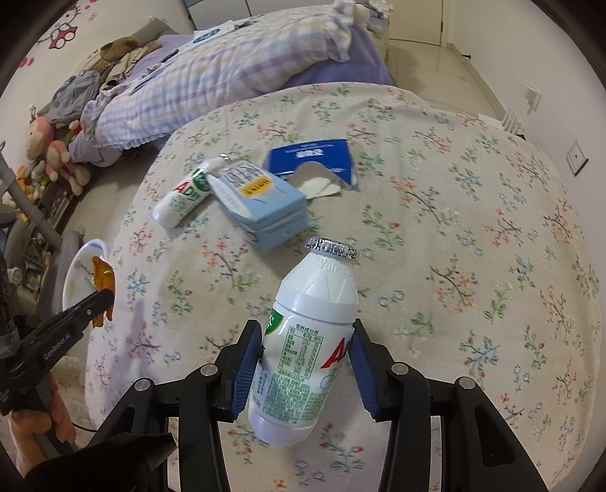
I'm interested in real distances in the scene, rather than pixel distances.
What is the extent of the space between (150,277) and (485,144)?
487 mm

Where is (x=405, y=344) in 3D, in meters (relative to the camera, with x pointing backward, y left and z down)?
(-0.169, -0.081, 0.063)

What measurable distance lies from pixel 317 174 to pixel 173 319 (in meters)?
0.216

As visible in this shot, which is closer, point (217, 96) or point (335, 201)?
point (335, 201)

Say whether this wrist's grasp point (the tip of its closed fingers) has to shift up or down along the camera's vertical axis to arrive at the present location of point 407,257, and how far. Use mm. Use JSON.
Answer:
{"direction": "up", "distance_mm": 45}

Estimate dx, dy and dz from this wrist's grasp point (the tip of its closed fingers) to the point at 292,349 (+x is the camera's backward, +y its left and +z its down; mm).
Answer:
(32, 7, -1)

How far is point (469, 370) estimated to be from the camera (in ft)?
0.490

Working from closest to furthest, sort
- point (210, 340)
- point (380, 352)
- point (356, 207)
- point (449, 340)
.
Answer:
point (380, 352) → point (449, 340) → point (210, 340) → point (356, 207)

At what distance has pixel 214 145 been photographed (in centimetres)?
30.7

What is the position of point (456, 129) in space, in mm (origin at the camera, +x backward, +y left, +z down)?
(-243, -220, -200)

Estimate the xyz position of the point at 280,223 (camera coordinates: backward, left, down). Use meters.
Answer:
(-0.173, 0.018, -0.032)

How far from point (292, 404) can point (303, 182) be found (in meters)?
0.212

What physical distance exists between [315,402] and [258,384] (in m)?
0.030

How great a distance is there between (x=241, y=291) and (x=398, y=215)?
166mm

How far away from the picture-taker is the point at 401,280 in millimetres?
189

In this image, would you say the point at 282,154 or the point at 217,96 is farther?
the point at 217,96

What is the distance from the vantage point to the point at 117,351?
208 mm

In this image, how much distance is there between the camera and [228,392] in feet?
0.214

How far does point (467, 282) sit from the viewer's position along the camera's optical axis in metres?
0.178

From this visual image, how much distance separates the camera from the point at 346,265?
0.346 ft

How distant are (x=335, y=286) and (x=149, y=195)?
1.187 feet

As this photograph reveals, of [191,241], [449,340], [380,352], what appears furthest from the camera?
[191,241]

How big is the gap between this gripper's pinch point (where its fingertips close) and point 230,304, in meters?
0.104

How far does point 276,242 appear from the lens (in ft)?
0.613

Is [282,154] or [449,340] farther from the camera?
[282,154]

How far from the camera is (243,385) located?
7.7 cm

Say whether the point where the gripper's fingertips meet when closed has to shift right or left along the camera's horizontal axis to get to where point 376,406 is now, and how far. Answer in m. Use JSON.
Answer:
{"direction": "right", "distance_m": 0.022}
